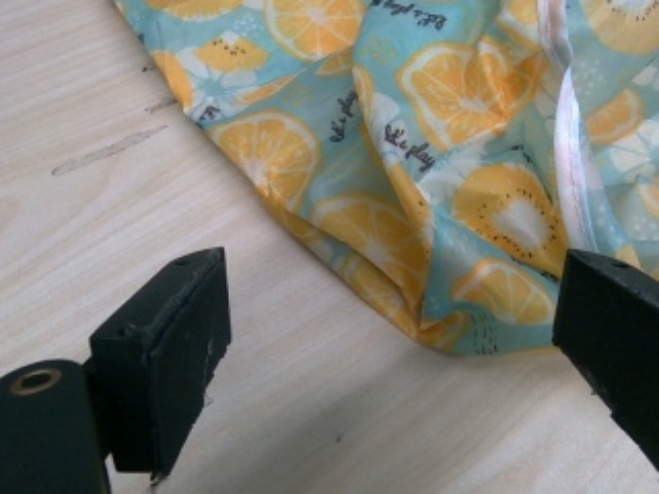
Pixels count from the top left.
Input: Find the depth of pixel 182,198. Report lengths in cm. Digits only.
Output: 17.9
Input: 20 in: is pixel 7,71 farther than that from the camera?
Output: no
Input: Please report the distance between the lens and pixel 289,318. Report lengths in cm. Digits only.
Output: 15.8
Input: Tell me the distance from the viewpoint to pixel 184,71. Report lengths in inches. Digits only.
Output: 7.5
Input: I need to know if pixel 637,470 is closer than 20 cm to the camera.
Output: yes
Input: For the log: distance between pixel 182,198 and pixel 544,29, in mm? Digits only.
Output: 140
